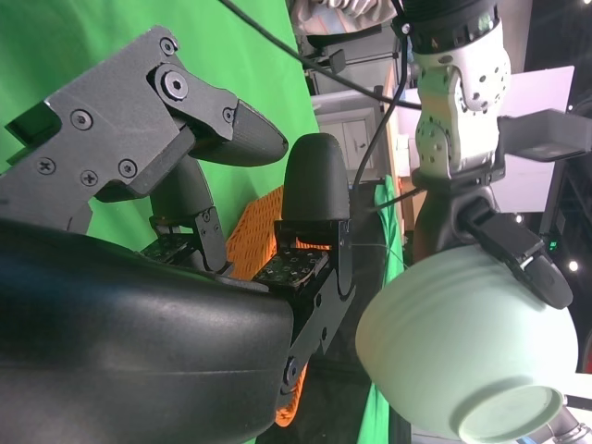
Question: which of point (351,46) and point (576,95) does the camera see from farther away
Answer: point (576,95)

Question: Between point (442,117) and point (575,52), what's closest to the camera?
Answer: point (442,117)

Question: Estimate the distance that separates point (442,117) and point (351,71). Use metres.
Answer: ~2.22 metres

